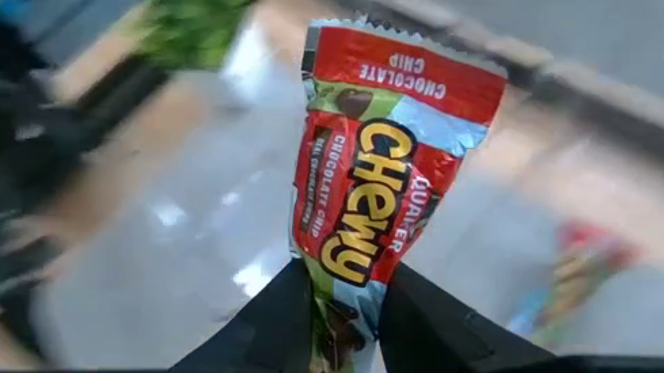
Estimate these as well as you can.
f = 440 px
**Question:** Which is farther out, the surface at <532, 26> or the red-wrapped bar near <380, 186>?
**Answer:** The surface at <532, 26>

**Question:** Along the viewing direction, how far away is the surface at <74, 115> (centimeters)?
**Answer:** 51.0 cm

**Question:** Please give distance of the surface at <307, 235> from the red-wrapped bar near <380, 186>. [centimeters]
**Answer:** 1.8 cm

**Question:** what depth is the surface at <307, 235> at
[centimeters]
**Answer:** 9.1 cm

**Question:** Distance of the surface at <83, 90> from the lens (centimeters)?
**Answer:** 55.0 cm

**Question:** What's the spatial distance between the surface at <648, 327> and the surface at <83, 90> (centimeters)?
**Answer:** 62.0 cm

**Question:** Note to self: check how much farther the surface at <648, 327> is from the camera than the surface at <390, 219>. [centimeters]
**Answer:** 19.1 cm

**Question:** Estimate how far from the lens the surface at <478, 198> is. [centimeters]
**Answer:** 34.7 cm

